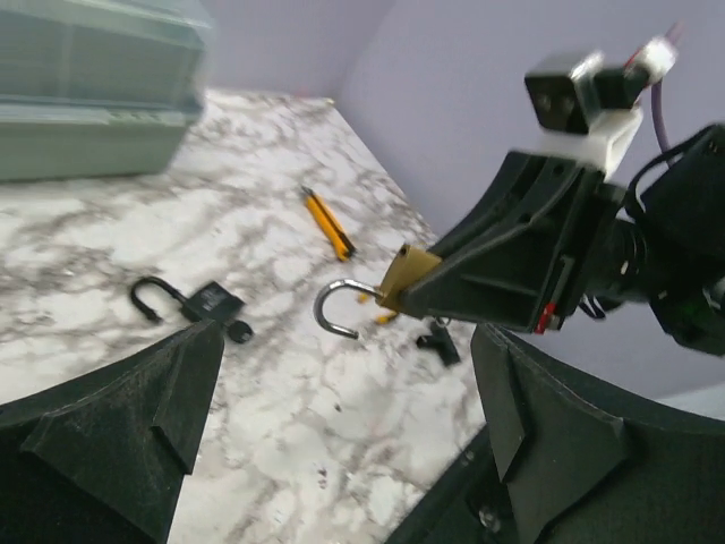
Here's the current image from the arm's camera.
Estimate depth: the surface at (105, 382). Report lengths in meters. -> I'd say 0.091 meters.
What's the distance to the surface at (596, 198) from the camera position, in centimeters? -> The surface at (596, 198) sits about 24.0 centimeters away.
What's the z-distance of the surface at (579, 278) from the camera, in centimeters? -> About 25.1 centimeters.
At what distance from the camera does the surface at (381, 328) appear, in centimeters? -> 65.2 centimeters.
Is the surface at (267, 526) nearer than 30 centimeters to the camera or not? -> Nope
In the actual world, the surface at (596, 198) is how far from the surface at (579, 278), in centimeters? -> Somewhere around 4.5 centimeters.
